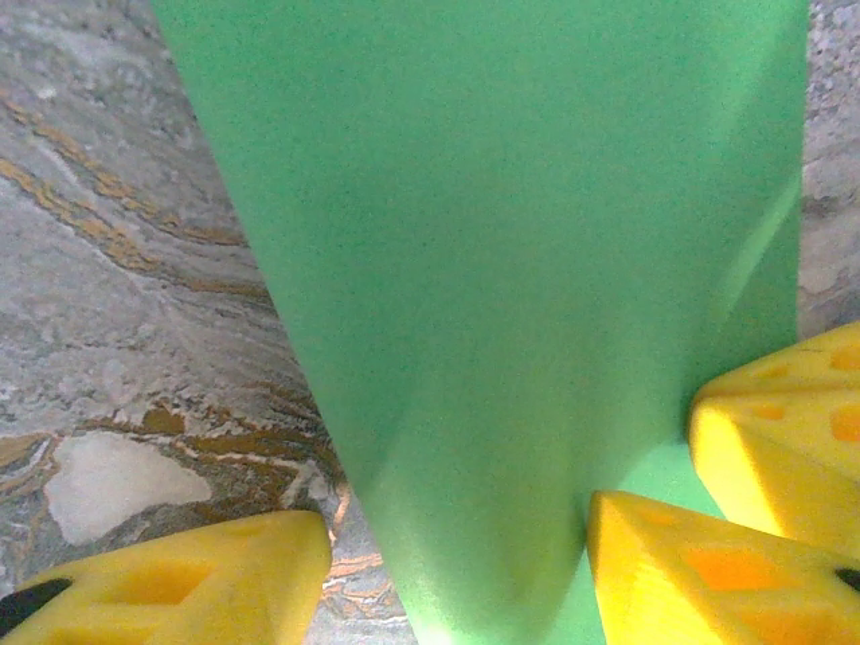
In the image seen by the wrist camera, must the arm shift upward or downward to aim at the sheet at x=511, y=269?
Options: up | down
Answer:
up
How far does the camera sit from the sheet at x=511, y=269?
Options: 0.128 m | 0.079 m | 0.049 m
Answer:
0.079 m
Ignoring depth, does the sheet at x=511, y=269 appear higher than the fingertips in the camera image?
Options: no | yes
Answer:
yes
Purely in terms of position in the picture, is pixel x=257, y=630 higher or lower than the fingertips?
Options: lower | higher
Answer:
lower
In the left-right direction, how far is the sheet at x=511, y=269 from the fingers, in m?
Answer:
Right by 0.010 m.
